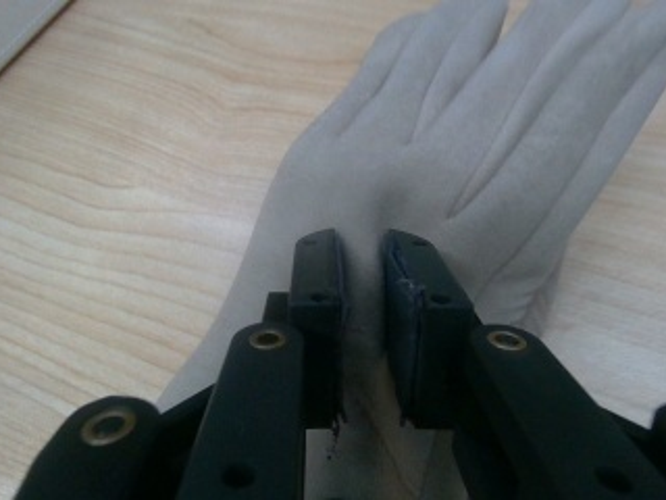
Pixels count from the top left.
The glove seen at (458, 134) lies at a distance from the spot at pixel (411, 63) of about 4 cm.
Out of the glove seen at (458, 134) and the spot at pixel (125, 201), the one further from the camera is the spot at pixel (125, 201).
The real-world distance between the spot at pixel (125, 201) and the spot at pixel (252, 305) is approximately 9 cm.
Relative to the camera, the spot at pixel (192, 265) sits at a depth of 15 cm.
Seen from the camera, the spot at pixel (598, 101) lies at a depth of 11 cm.
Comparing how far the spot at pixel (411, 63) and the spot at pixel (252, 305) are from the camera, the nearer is the spot at pixel (252, 305).
